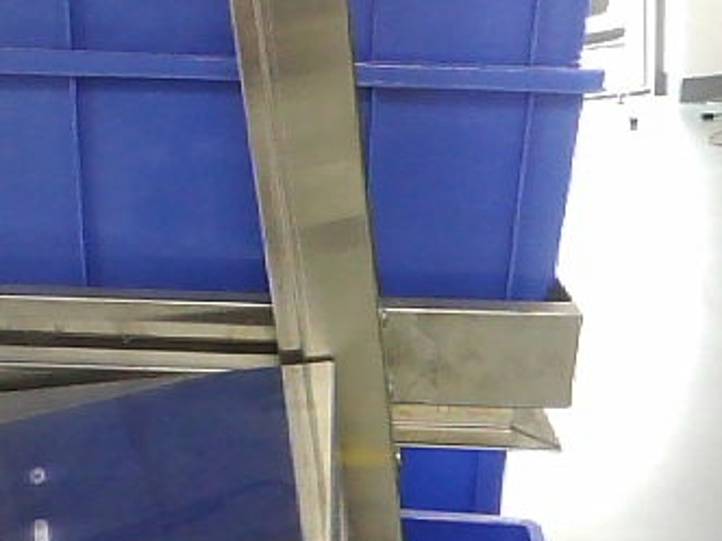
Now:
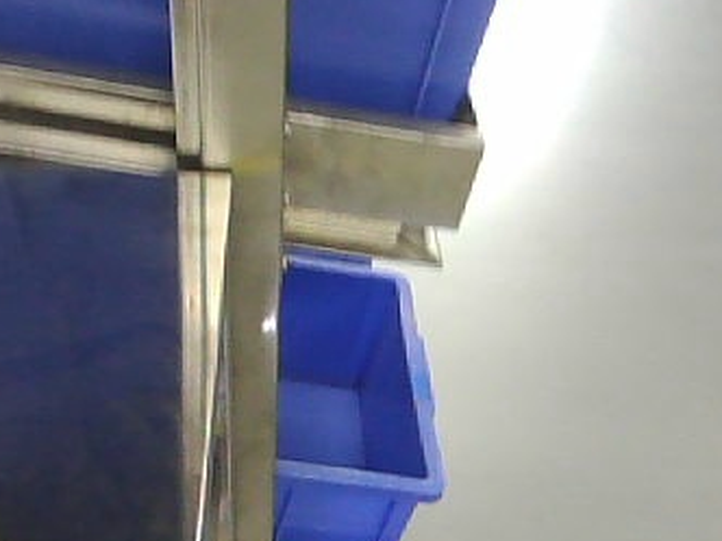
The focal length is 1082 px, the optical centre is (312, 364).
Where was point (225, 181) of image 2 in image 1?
[326, 365]
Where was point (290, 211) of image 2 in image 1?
[397, 406]
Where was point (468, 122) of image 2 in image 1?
[562, 300]
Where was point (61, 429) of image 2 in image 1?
out of view
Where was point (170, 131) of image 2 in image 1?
[272, 339]
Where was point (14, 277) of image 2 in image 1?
[128, 461]
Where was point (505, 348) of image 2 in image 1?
out of view
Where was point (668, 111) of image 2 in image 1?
out of view
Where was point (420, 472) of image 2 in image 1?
out of view
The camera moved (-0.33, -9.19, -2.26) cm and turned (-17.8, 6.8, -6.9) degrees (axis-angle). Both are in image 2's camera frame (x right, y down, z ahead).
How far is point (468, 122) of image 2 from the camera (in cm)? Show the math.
In image 1: (562, 300)
Lens distortion: small
With the camera's turn undone = (562, 300) rotated by (17.8, -6.8, 6.9) degrees = (468, -24)
Disparity in y = -24 - 122 = -146 px
Pixels from centre = -24 - 364 = -388 px
Depth = (focal length * move down - pixels from centre * move ahead) / disparity = (1082 * (-9.19) - (-388) * (-2.26)) / (-146) = (-9943.58 - 876.88) / (-146) = -10820.46 / (-146) = 74.1 cm
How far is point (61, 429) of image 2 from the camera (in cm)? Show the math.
In image 1: out of view, so can't triangulate
Estimated depth: about 47.5 cm
